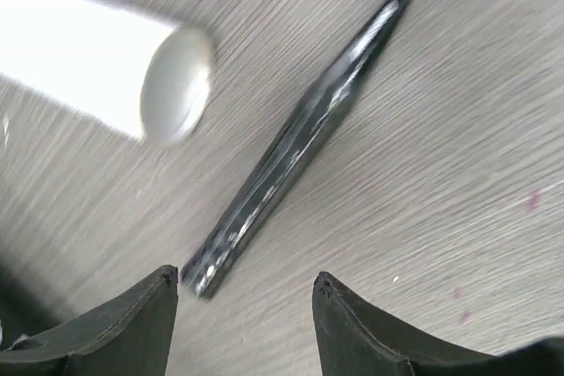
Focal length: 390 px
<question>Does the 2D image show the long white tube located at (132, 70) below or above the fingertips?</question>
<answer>above</answer>
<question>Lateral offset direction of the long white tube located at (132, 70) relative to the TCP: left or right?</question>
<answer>left</answer>
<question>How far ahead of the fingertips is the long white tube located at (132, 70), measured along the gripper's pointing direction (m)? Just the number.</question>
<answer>0.10</answer>
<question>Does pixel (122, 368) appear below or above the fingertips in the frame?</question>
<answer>below</answer>
